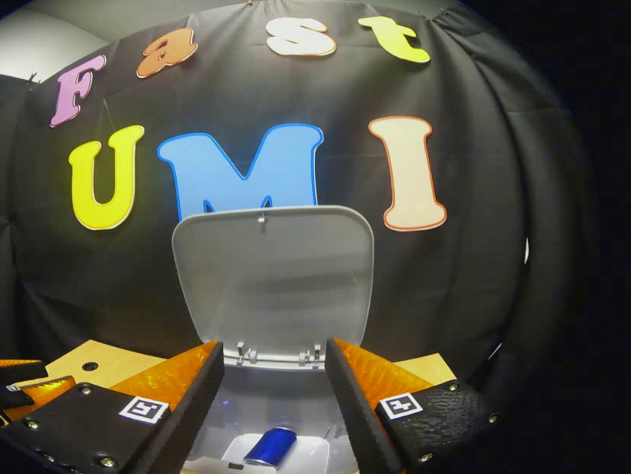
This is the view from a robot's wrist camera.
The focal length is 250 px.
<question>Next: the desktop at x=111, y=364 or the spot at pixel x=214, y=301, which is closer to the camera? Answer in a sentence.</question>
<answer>From the camera's viewpoint, the closer of the desktop at x=111, y=364 and the spot at pixel x=214, y=301 is the spot at pixel x=214, y=301.</answer>
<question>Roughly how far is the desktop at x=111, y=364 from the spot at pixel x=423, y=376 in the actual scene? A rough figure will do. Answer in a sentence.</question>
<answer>From the desktop at x=111, y=364 to the spot at pixel x=423, y=376 it is 83 cm.</answer>
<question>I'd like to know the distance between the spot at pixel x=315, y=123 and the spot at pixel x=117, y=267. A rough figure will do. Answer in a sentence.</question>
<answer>The segment joining the spot at pixel x=315, y=123 and the spot at pixel x=117, y=267 has a length of 62 cm.</answer>
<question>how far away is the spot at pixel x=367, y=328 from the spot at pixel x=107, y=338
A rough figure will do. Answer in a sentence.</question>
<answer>The estimated distance from the spot at pixel x=367, y=328 to the spot at pixel x=107, y=338 is 78 cm.</answer>
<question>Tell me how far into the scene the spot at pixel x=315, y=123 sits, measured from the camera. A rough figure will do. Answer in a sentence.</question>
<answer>The depth of the spot at pixel x=315, y=123 is 47 cm.</answer>
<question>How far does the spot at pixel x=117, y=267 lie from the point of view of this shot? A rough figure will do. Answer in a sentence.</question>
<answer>The image puts the spot at pixel x=117, y=267 at a depth of 48 cm.</answer>
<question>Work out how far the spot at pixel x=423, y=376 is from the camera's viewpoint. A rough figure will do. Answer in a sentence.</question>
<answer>The spot at pixel x=423, y=376 appears at a camera distance of 49 cm.</answer>
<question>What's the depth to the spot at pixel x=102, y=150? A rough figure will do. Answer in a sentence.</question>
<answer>The z-distance from the camera to the spot at pixel x=102, y=150 is 43 cm.</answer>
